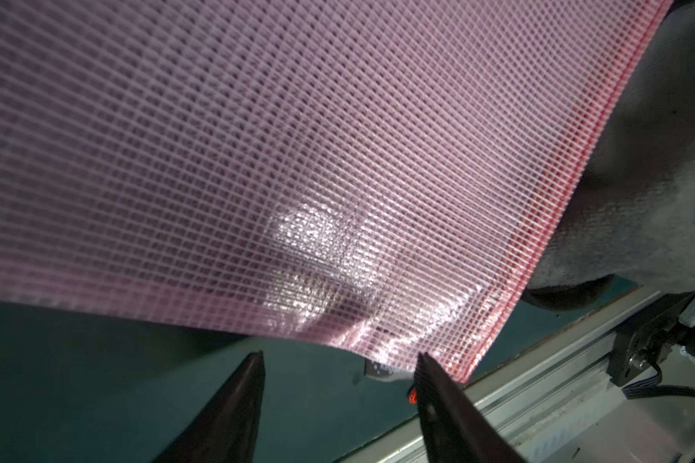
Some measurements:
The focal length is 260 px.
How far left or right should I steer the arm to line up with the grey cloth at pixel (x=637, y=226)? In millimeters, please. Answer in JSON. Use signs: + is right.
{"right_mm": 126}

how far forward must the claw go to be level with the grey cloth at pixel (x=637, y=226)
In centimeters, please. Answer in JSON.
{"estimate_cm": 3.6}

